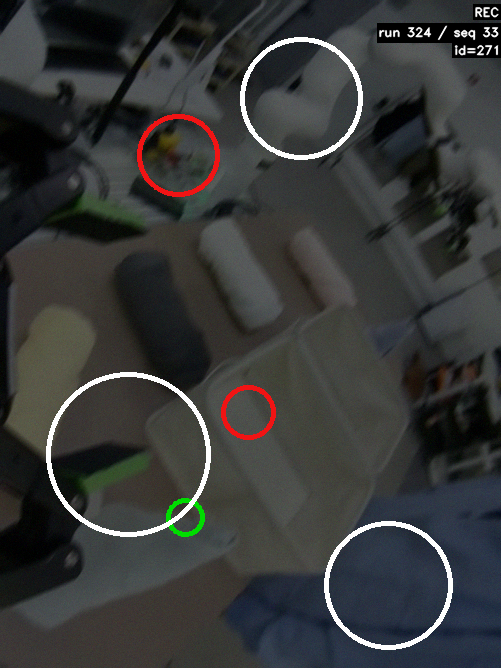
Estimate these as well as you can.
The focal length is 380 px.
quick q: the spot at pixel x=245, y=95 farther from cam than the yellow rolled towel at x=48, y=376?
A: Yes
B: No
A: Yes
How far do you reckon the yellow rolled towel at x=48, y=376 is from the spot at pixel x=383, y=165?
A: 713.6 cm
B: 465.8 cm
B: 465.8 cm
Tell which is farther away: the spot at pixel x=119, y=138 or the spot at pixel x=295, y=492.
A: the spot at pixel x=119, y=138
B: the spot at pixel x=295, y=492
A: the spot at pixel x=119, y=138
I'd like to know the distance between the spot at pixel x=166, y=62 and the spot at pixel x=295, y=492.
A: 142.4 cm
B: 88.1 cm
A: 142.4 cm
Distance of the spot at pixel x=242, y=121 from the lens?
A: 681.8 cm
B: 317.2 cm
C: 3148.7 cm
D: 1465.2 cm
B: 317.2 cm
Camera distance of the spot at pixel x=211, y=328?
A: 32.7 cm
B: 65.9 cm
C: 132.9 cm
B: 65.9 cm
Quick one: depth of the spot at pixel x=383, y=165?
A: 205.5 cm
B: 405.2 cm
B: 405.2 cm
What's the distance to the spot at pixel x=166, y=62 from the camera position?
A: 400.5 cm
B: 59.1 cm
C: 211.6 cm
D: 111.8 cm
D: 111.8 cm
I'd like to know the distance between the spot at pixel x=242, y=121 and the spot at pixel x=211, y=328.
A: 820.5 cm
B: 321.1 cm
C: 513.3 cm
B: 321.1 cm
